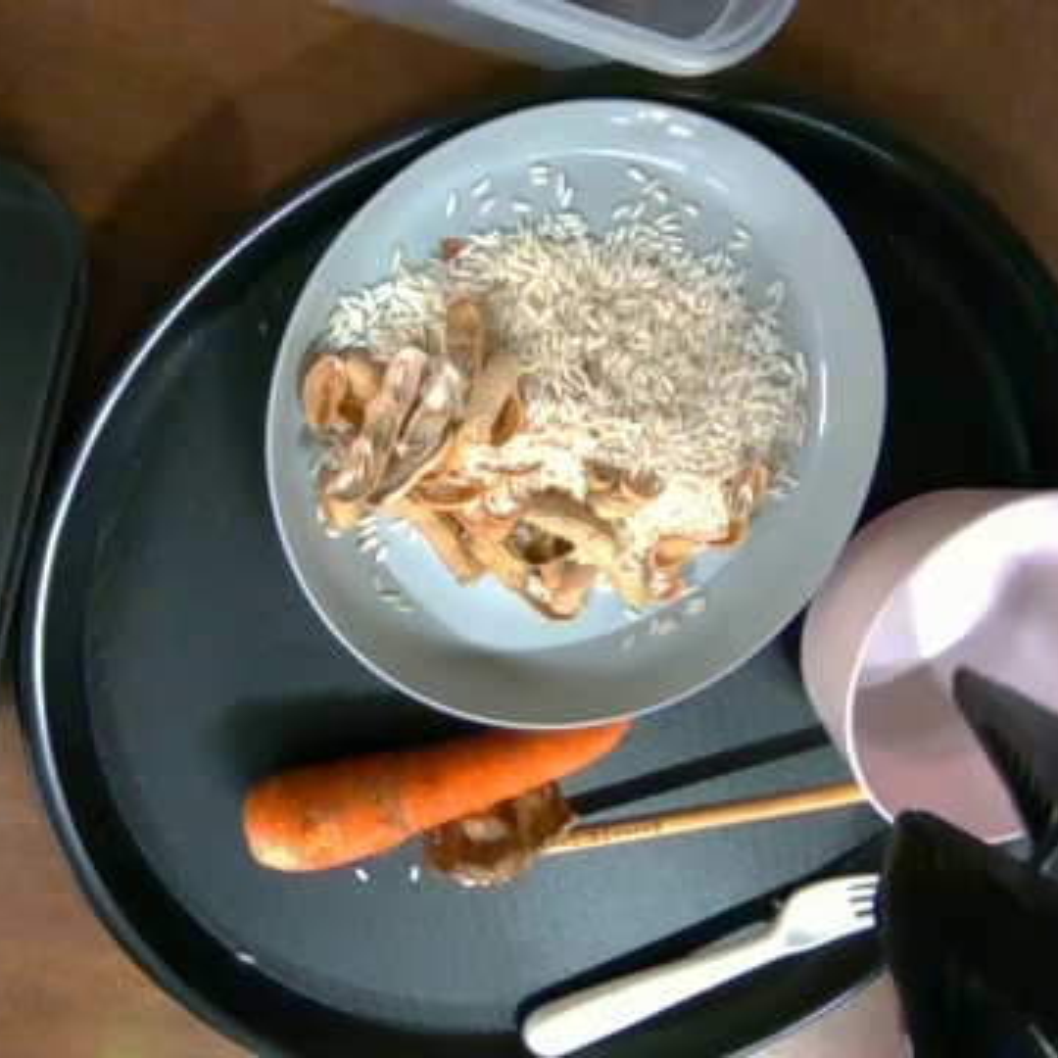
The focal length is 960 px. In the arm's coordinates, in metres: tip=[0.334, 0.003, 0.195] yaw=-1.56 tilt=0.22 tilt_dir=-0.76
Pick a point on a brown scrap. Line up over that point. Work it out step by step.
Brown scrap: at (498, 841)
Going straight down, the gripper lands at: (322, 450)
Gap right in the image: about 0.055 m
Gap up in the image: about -0.135 m
Image right, in the arm's axes = (cos(yaw), sin(yaw)) = (cos(-1.56), sin(-1.56)) = (0.011, -1.000)
Image up, in the arm's axes = (-sin(yaw), cos(yaw)) = (1.000, 0.011)
Move = gap right * image right + gap up * image up = 0.055 * (0.011, -1.000) + (-0.135) * (1.000, 0.011) = (-0.134, -0.056) m
Goal = tip + move = (0.334, 0.003) + (-0.134, -0.056) = (0.200, -0.053) m
Length of the move = sqrt((-0.134)^2 + (-0.056)^2) = 0.145 m
Lined up already (within 0.02 m)? 0.145 >= 0.02, so no
